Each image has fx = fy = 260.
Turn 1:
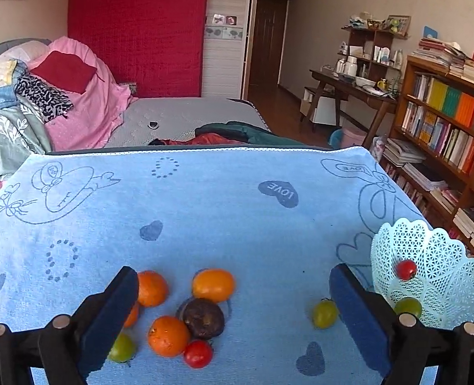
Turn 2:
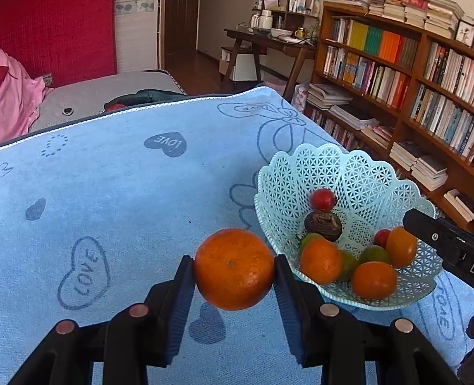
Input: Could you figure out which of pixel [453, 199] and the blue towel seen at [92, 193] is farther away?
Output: pixel [453, 199]
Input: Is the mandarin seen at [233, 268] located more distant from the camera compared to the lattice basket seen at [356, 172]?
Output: no
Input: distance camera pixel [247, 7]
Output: about 2.663 meters
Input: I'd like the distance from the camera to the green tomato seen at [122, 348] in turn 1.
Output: about 0.175 meters
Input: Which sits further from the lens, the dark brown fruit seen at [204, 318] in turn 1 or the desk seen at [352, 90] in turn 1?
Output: the desk
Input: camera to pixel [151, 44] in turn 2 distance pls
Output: about 2.743 meters
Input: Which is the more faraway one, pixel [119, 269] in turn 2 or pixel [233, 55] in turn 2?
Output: pixel [233, 55] in turn 2
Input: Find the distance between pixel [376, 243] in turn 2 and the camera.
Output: about 0.244 meters
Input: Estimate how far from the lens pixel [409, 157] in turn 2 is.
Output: about 1.145 meters
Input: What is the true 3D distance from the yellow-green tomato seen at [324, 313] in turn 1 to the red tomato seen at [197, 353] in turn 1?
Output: about 0.130 meters
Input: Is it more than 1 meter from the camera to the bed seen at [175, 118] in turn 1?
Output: yes
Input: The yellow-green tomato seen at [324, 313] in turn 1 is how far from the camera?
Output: about 0.227 meters
